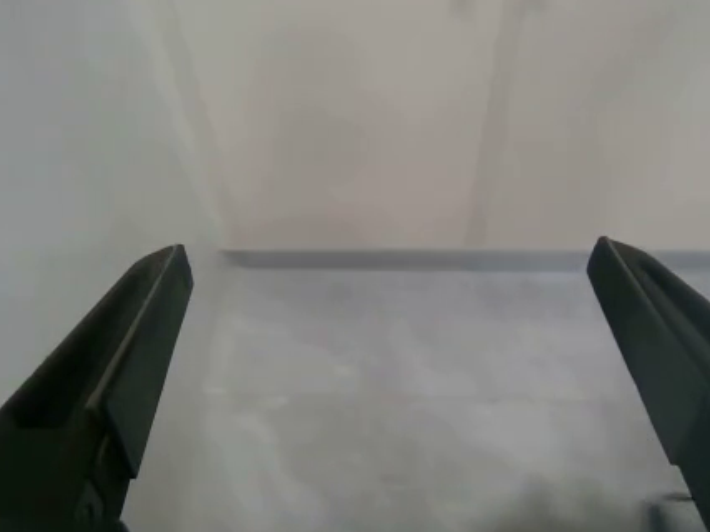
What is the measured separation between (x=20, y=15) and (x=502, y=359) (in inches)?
31.43

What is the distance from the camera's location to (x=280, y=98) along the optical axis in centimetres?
72.8

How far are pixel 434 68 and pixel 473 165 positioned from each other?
0.553 ft

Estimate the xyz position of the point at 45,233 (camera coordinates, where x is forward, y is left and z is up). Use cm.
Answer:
(50.4, 28.9, 3.0)

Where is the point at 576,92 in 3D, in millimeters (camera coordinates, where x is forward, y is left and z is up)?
(707, -286, 223)

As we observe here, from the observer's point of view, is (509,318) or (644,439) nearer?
(644,439)

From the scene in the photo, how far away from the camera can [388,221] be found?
0.897 meters

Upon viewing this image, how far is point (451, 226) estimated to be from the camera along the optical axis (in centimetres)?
90.6

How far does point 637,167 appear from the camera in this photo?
0.791 m

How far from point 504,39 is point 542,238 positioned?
0.372 metres

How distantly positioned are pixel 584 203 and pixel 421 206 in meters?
0.254

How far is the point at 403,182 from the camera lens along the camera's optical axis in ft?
2.729

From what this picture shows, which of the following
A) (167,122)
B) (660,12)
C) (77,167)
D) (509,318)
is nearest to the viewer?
(77,167)

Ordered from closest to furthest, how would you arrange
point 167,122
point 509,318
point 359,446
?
point 167,122 < point 359,446 < point 509,318

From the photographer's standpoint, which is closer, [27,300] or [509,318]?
[27,300]

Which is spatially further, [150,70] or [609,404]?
[609,404]

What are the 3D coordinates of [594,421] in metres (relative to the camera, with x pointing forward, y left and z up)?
(0.834, -0.374, -0.244)

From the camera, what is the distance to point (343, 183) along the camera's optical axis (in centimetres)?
83.6

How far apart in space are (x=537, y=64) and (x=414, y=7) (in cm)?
17.1

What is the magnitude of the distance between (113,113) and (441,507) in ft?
2.193

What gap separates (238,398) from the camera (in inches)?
35.12

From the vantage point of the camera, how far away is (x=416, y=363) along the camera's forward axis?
92.3 centimetres

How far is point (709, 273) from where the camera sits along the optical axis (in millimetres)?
1023
